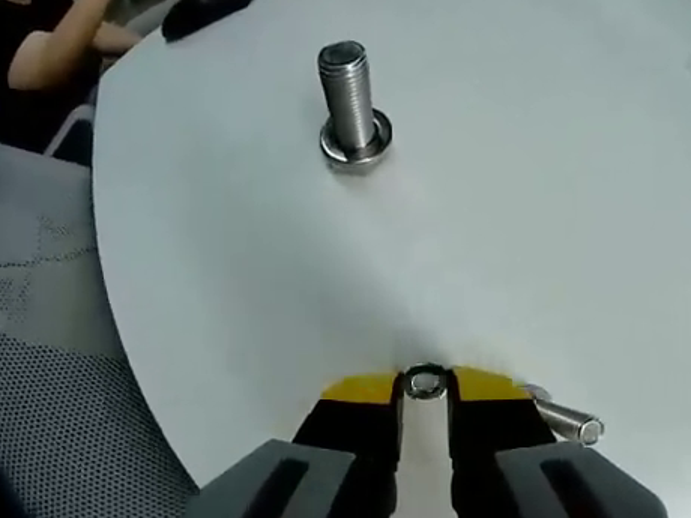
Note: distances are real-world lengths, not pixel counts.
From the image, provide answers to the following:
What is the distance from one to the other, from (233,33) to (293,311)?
0.830 ft

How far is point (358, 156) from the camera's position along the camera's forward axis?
5.84 inches

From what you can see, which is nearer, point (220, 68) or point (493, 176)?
point (493, 176)

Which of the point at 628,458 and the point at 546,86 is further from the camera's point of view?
the point at 546,86

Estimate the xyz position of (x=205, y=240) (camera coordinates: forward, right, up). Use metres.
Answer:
(0.167, -0.080, 0.008)

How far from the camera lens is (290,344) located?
145 mm

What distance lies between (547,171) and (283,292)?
15.4cm

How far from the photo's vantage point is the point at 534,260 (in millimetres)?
135

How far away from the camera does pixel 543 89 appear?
0.160m

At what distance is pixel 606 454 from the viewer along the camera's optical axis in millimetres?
99

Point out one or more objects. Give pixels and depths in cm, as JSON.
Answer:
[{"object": "mouse", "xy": [209, 9], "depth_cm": 23.0}, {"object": "washer", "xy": [425, 382], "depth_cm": 12.4}, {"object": "stud", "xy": [349, 101], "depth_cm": 12.1}]

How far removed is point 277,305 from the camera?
0.151 metres

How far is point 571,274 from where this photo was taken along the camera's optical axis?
129 mm

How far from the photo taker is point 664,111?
13.9cm

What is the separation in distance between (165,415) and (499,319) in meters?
0.186

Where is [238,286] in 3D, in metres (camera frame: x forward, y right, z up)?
(0.157, -0.055, -0.014)

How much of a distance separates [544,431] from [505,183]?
12.7cm
